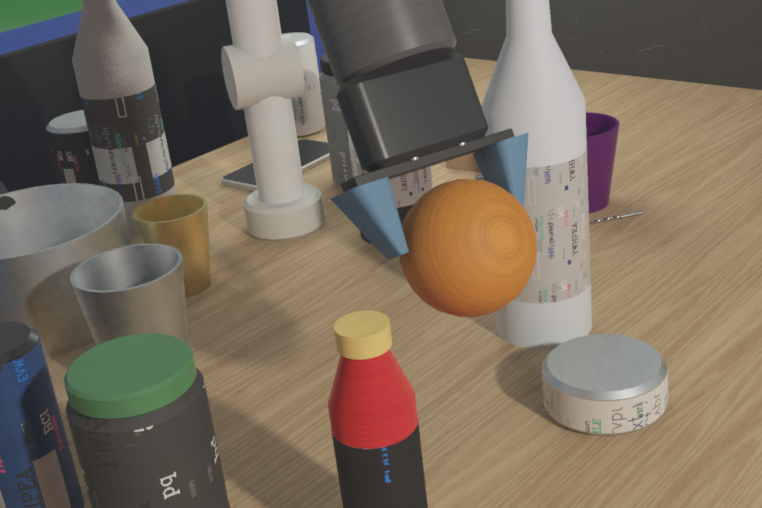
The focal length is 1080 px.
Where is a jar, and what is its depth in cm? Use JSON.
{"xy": [144, 425], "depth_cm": 57.4}
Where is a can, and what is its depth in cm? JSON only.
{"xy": [605, 384], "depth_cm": 71.7}
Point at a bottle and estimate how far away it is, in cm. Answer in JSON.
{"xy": [374, 419], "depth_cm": 57.2}
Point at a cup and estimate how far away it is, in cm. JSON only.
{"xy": [179, 233], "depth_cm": 95.5}
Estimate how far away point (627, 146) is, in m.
1.223
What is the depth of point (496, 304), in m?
0.593
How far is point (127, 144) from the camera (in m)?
1.093
